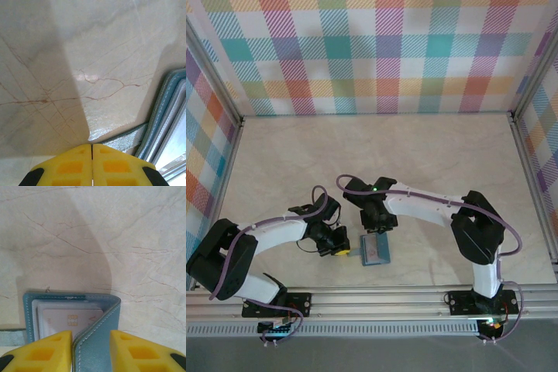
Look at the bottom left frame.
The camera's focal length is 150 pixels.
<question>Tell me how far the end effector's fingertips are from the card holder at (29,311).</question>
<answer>Approximately 3.1in</answer>
